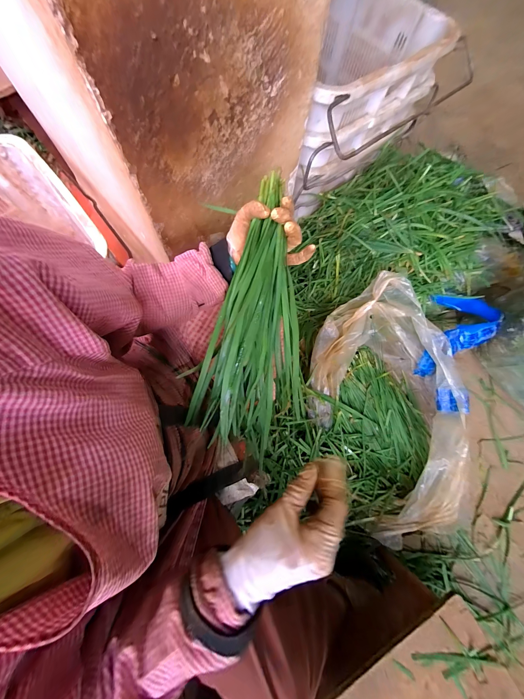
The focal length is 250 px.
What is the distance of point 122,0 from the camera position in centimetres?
21.0

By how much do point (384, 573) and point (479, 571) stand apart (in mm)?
233

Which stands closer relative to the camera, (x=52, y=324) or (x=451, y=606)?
(x=52, y=324)

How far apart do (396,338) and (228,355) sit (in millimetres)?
642

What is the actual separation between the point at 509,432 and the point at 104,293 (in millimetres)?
1090

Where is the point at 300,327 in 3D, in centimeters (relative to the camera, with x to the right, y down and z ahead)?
(13.0, -7.6, 84.6)

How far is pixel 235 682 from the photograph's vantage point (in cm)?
36.2

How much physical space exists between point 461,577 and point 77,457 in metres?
0.930

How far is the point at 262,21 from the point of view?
299mm

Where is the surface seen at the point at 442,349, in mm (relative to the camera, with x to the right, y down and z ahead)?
(490, -4, 691)

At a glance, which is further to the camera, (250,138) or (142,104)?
(250,138)

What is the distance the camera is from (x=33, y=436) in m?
0.180

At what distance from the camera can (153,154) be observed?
325 millimetres

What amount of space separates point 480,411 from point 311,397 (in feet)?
1.772

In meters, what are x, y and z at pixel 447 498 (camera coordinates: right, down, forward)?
(0.440, 0.350, 0.622)

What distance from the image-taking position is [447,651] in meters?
0.428

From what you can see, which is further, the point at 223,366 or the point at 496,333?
the point at 496,333

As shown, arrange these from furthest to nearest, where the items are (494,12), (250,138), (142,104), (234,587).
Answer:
(494,12), (250,138), (142,104), (234,587)

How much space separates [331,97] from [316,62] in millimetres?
64

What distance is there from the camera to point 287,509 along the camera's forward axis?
24.3 centimetres

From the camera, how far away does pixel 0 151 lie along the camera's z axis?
57.5cm

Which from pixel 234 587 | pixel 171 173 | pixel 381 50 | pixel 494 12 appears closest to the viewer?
pixel 234 587

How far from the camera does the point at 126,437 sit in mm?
236
